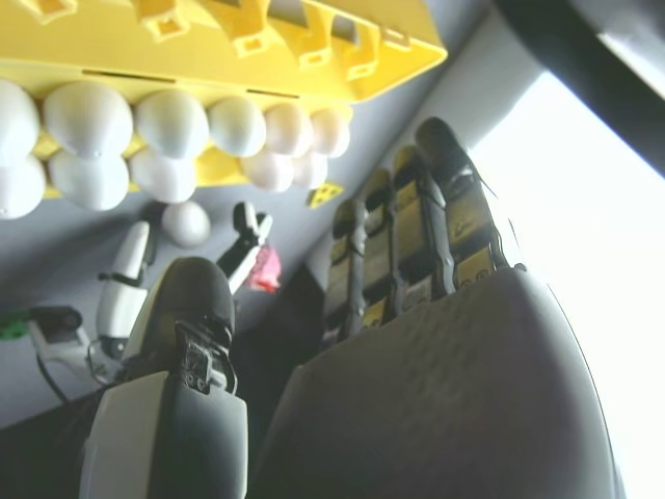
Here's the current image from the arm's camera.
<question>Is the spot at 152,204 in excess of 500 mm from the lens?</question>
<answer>No.</answer>
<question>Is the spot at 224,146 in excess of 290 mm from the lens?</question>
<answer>No.</answer>
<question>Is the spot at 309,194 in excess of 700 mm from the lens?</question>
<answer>No.</answer>
